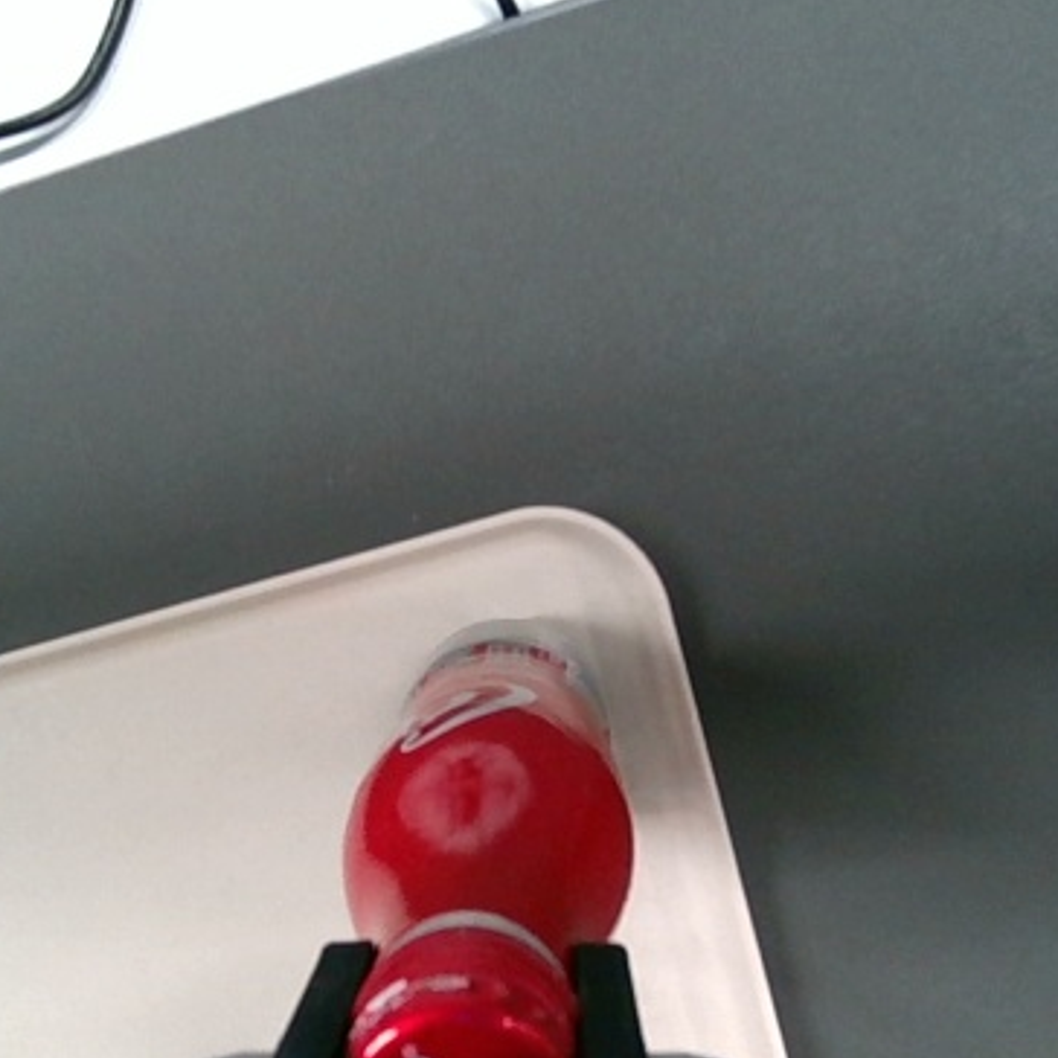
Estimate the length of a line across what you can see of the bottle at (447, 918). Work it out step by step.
True span ≈ 4.0 cm
Endpoints: (353, 918), (614, 918)
Span in pixels = 614 − 353 = 261 px
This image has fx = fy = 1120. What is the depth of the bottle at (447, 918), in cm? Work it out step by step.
Distance = focal length × true span / span in pixels = 1120 × 4.0 / 261 = 17.2 cm
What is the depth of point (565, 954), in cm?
15.5
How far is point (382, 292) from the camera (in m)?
0.309
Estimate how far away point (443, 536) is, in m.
0.305
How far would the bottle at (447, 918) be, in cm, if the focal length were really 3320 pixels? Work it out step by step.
Distance = focal length × true span / span in pixels = 3320 × 4.0 / 261 = 50.9 cm
